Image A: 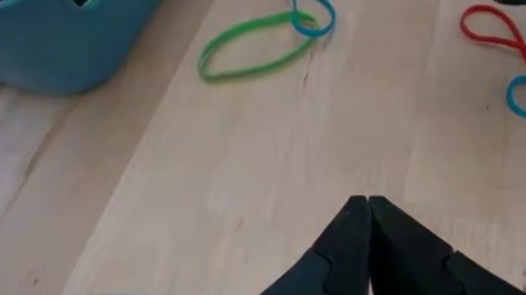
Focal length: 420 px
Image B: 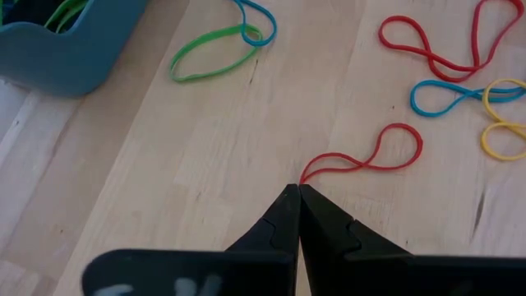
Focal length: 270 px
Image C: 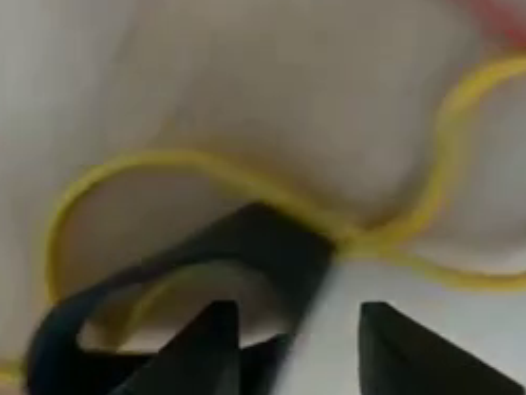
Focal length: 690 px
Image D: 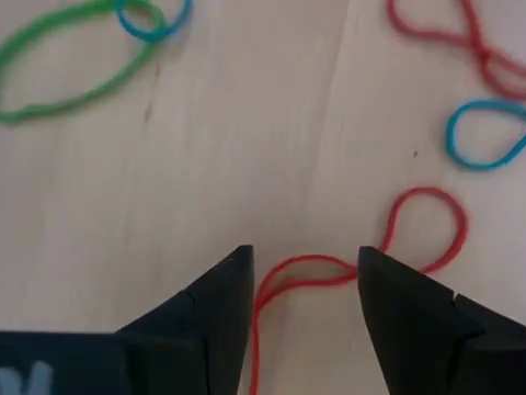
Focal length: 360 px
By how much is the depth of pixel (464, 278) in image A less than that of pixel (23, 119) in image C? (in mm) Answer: 44 millimetres.
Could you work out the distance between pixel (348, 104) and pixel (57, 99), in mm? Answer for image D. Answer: Roughly 111 millimetres.
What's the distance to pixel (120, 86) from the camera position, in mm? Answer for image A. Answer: Roughly 248 millimetres.
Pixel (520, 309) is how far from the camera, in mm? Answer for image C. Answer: Roughly 111 millimetres.
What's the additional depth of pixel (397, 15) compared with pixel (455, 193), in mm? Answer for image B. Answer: Roughly 38 millimetres.
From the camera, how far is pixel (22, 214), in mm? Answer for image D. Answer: Roughly 129 millimetres.
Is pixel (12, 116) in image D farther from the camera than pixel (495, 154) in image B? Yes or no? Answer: No.
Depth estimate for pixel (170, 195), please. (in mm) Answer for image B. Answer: Roughly 177 millimetres.
